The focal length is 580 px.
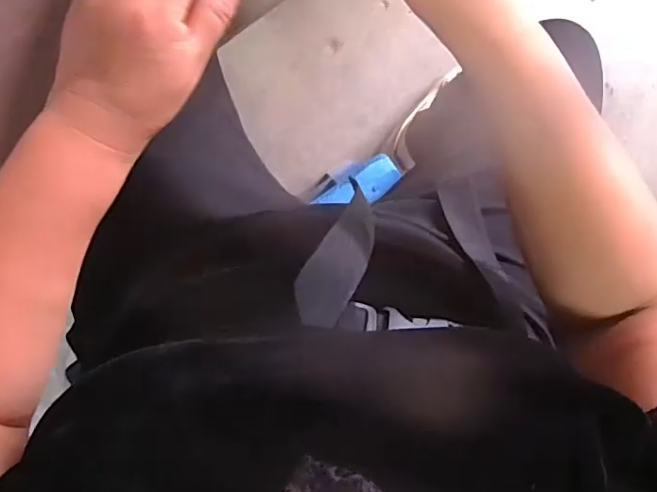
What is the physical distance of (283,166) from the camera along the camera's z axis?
965mm

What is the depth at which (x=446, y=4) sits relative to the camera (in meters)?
0.269

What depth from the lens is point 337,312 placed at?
0.322 m

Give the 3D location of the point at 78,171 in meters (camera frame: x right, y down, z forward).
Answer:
(-0.132, -0.036, 0.286)

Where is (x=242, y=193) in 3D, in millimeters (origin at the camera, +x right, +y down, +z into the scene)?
(-66, -40, 441)

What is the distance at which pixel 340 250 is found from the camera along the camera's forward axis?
338 mm

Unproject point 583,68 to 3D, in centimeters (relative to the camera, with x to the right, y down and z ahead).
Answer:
(25.9, -16.6, 52.3)

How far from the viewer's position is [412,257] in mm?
386

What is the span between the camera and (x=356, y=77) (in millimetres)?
982

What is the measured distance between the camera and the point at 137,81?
27.2 cm

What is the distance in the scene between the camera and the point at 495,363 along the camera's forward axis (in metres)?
0.301

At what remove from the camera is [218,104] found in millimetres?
525
